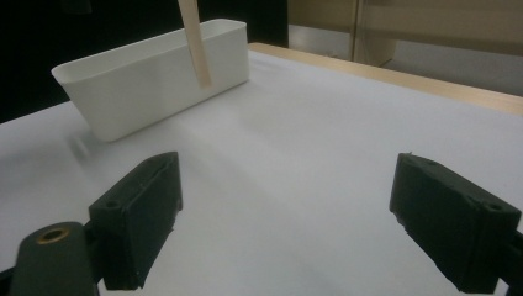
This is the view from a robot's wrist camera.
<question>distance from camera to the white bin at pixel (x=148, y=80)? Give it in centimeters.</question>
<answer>36.0 cm.</answer>
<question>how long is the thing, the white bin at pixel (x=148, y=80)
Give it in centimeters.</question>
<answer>25.6 cm.</answer>
